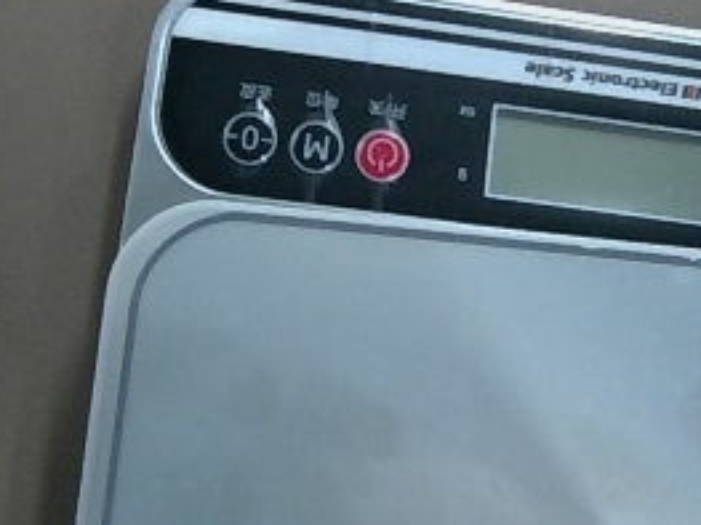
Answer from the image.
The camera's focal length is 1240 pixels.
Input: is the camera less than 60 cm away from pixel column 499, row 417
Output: yes
